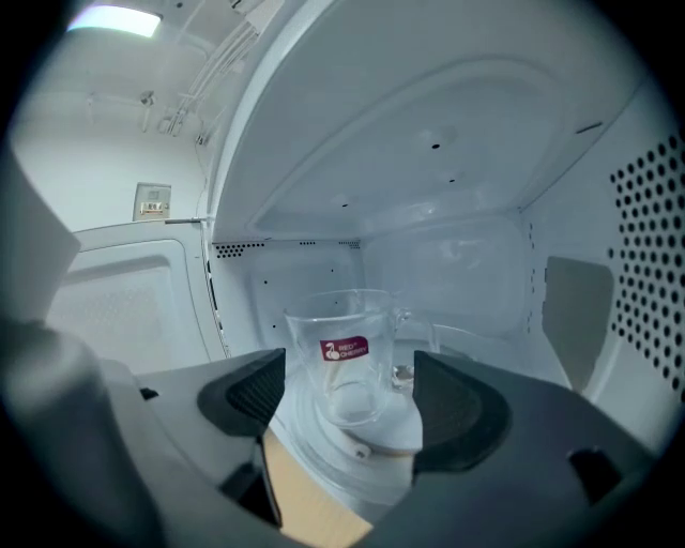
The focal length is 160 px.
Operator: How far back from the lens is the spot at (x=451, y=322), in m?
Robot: The camera is 0.234 metres from the spot at (x=451, y=322).
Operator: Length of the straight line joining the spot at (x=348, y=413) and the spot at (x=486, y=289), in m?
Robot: They're about 0.241 metres apart.
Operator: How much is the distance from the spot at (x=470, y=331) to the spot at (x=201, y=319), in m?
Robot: Estimated: 0.364 metres.
